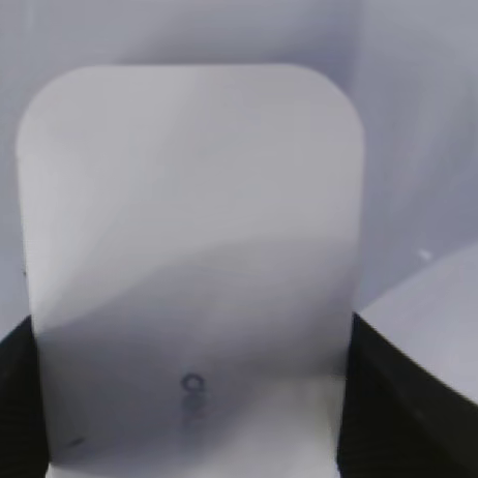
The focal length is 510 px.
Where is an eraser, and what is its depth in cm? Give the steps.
Location: (189, 207)
Opposite edges: (27, 280), (356, 280)
Size in the image = 356 - 27 = 329 px
Physical size ≈ 6.3 cm
Distance from the camera = focal length · physical size / size in the image = 510 · 6.3 / 329 = 9.8 cm
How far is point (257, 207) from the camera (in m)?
0.09
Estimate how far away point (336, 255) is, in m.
0.10
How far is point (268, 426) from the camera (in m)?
0.10
